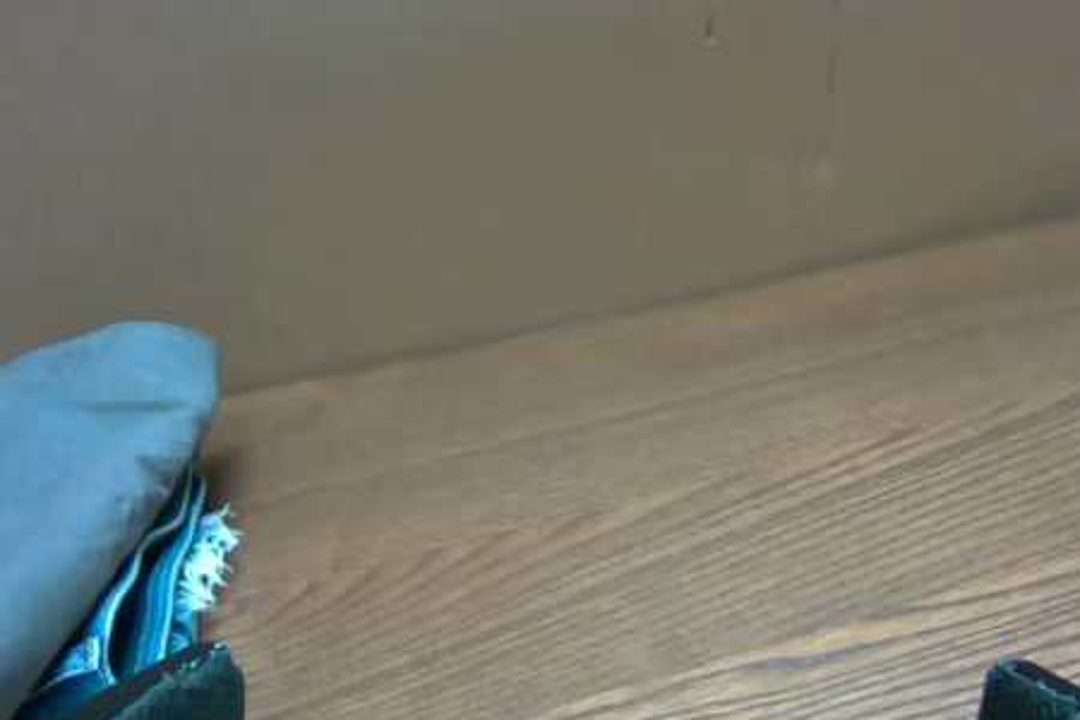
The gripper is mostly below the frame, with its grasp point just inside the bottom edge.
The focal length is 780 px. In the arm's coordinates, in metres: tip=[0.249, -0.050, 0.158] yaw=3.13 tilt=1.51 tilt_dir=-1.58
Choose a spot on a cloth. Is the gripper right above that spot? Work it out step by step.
Cloth: pixel (20, 462)
Spot straight below the gripper: below the image
Error right in the image ≈ -0.290 m
Error up in the image ≈ 0.236 m
Image right, in the arm's axes = (cos(yaw), sin(yaw)) = (cos(3.13), sin(3.13)) = (-1.000, 0.012)
Image up, in the arm's axes = (-sin(yaw), cos(yaw)) = (-0.012, -1.000)
Move = error right · image right + error up · image up = -0.290 · (-1.000, 0.012) + 0.236 · (-0.012, -1.000) = (0.287, -0.239) m
Goal = tip + move = (0.249, -0.050) + (0.287, -0.239) = (0.536, -0.289) m
Distance to move = √(0.287² + (-0.239)²) = 0.373 m
Lined up (within 0.02 m)? 0.373 ≥ 0.02, so no
